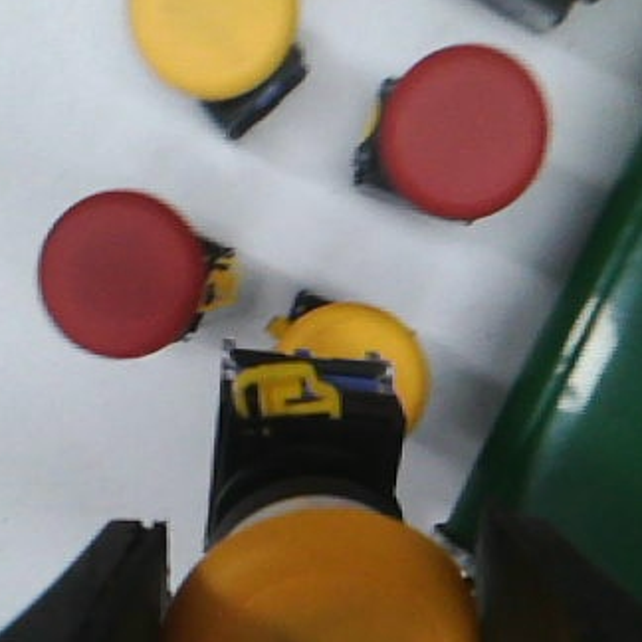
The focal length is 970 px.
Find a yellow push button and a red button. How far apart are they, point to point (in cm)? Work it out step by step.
Yellow push button: at (337, 331), depth ≈ 22.4 cm
Red button: at (121, 262), depth ≈ 22.2 cm
Offset across the image ≈ 5.2 cm
Depth offset = 22.4 - 22.2 = 0.2 cm
Distance = sqrt(offset across the image^2 + depth offset^2) = sqrt(5.2^2 + 0.2^2) = 5.2 cm
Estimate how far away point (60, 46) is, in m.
0.288
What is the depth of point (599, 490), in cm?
23.5
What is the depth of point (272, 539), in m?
0.114
